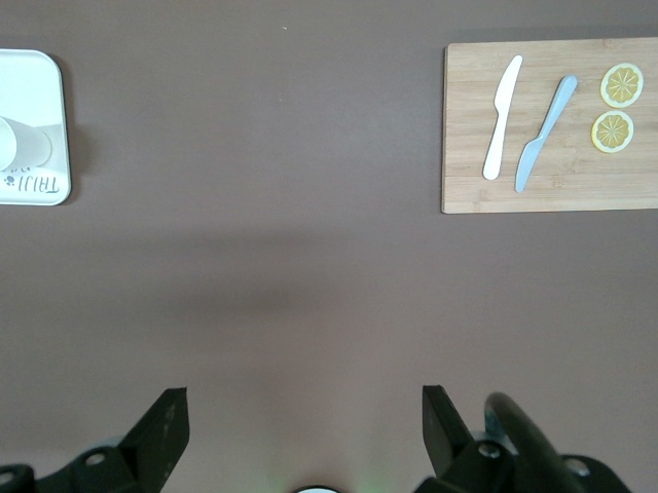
1. From the camera, how far is pixel column 473, row 55? (Unit: centimetres) Return JSON.
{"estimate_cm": 56.0}
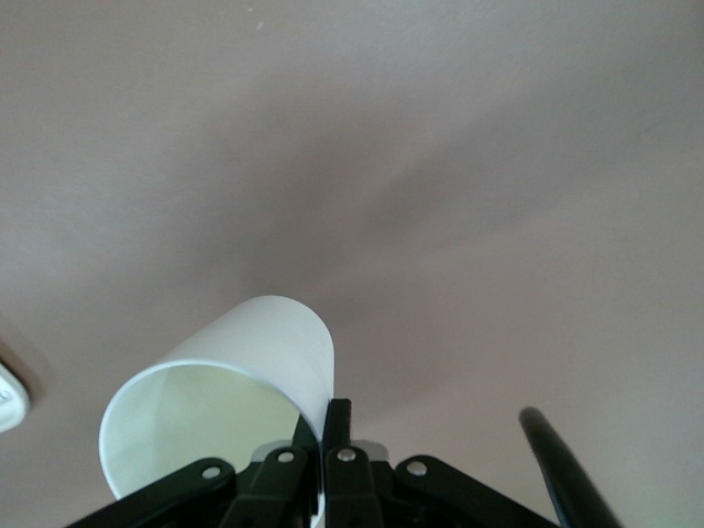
2. From the camera, how far is pixel column 441, row 273? (Unit: centimetres) Return JSON.
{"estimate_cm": 30.9}
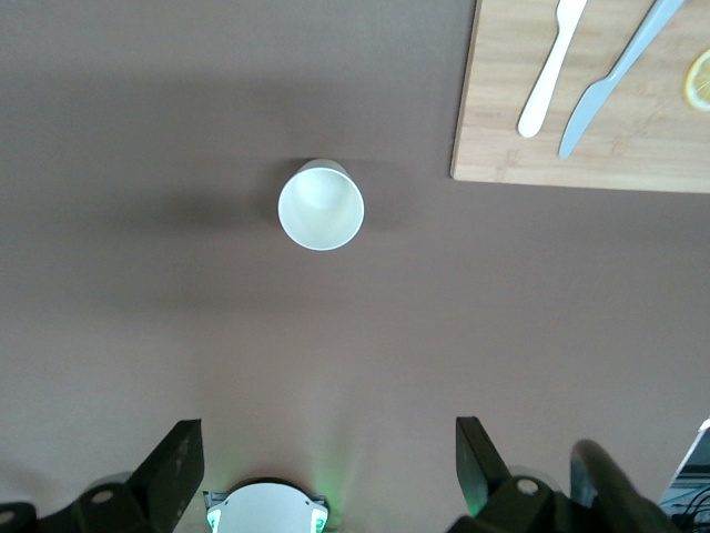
3. From the camera, how far is pixel column 334, row 101? (Unit: centimetres) Return JSON.
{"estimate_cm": 41.5}
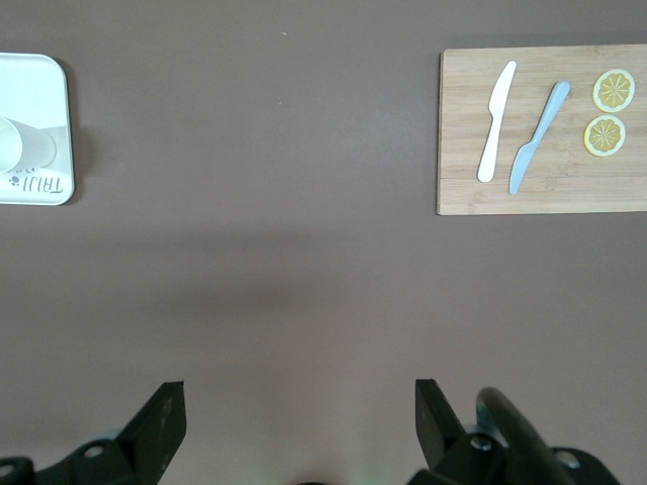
4. From the camera, how far is pixel column 48, row 61? (Unit: centimetres) Return JSON.
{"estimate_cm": 56.9}
